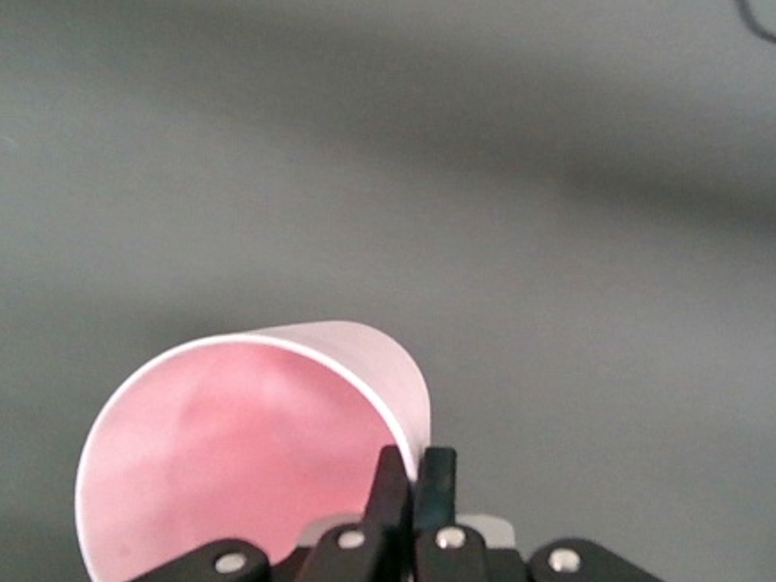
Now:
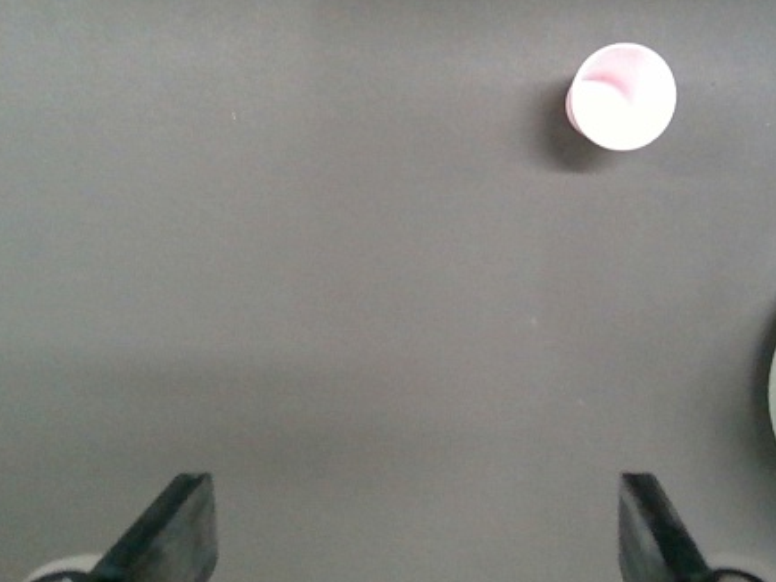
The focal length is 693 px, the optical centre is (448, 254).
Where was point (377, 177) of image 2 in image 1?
[584, 456]
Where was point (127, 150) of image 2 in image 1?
hidden
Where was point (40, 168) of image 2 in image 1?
hidden
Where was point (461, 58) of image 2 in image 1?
[699, 344]
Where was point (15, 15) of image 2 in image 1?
[236, 222]
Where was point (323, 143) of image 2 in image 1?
[533, 409]
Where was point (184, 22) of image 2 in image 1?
[408, 258]
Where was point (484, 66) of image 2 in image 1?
[723, 357]
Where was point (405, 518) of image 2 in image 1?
out of view
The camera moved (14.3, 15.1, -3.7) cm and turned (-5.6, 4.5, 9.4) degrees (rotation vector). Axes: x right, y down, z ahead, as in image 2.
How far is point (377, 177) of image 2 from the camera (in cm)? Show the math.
In image 1: (584, 456)
Lens distortion: small
With the camera's turn undone = (584, 456) rotated by (5.6, -4.5, -9.4) degrees = (551, 363)
Disparity in y = 363 - 177 = 186 px
Pixels from centre = 363 - 254 = 109 px
Depth = (focal length * move down - pixels from centre * move ahead) / disparity = (693 * 15.1 - 109 * (-3.7)) / 186 = (10464.3 - (-403.3)) / 186 = 10867.6 / 186 = 58.4 cm
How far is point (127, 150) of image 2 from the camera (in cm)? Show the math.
In image 1: hidden, so can't triangulate
Estimated depth ~ 58.0 cm
